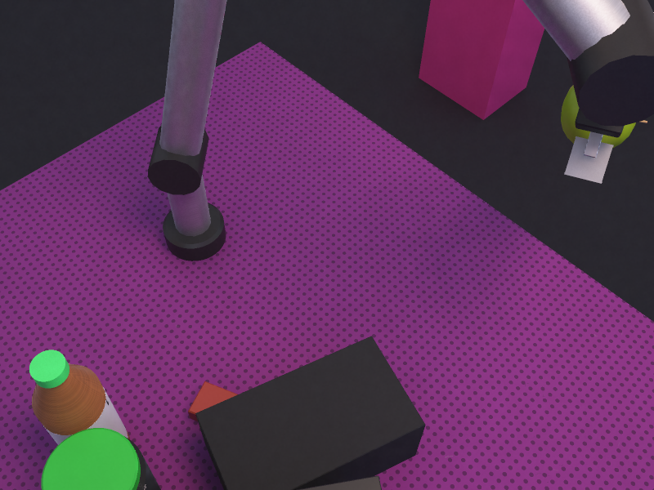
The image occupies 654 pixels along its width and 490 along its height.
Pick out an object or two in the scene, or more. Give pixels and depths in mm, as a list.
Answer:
- bottle (70, 398): 631 mm

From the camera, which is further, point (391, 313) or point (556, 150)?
point (556, 150)

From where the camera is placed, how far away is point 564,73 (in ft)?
7.918

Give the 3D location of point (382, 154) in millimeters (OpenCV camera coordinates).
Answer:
(80, -130, 1031)

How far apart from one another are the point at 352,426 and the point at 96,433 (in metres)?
0.238

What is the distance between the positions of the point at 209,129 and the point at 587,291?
1.871ft

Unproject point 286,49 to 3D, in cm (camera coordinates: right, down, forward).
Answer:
(-13.9, -67.2, 246.3)

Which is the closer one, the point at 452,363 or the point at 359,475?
the point at 359,475

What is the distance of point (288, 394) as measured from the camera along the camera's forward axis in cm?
71.6

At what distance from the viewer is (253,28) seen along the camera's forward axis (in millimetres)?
2525

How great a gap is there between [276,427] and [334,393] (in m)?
0.067

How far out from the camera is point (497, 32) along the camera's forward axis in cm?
202.4

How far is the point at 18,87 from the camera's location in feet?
7.625

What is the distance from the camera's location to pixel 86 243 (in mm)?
928

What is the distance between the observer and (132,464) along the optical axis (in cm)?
62.6

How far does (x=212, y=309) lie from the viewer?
0.873 m

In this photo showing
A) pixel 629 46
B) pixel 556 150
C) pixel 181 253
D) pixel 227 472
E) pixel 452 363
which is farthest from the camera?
pixel 556 150

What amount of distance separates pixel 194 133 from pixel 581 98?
42.6 centimetres
